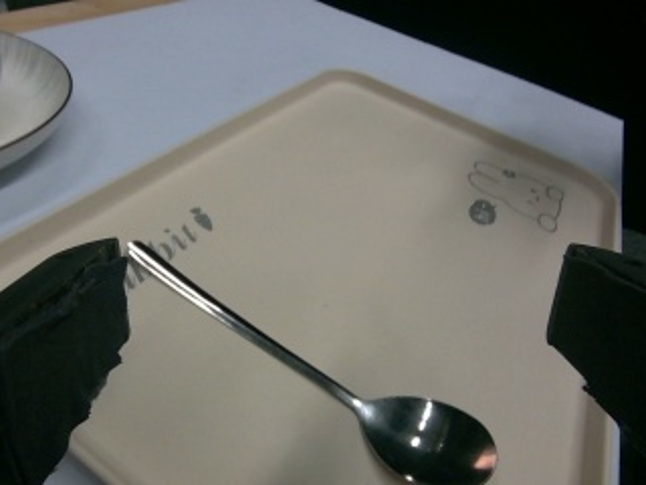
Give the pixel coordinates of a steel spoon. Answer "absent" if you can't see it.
313,374
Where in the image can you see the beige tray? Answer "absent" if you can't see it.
394,203
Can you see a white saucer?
Yes
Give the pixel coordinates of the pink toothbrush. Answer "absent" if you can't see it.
absent
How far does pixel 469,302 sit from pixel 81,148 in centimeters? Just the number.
25.2
